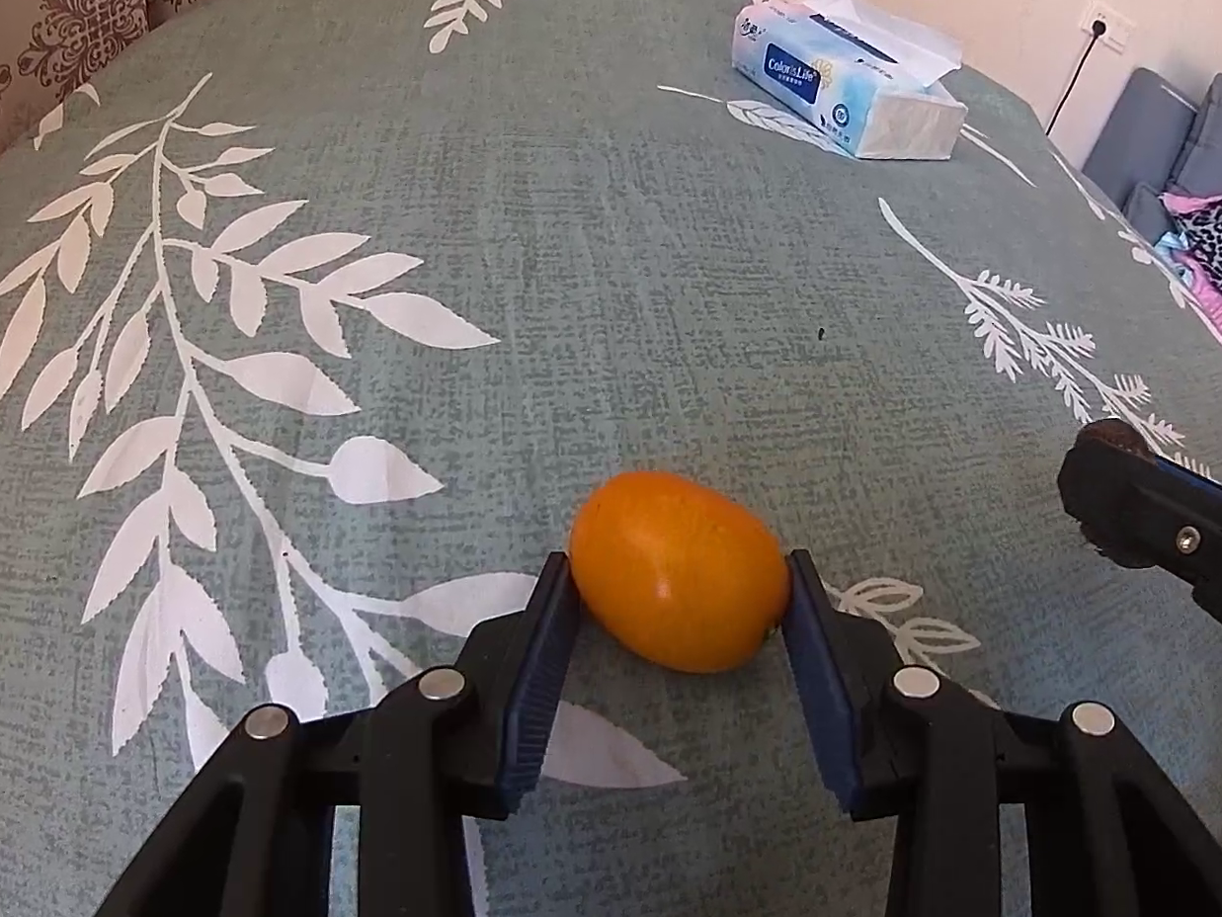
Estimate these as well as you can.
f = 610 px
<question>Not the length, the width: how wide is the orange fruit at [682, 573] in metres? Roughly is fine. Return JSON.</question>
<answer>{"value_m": 0.04}</answer>
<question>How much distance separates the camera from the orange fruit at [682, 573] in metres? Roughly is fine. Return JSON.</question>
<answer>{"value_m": 0.10}</answer>
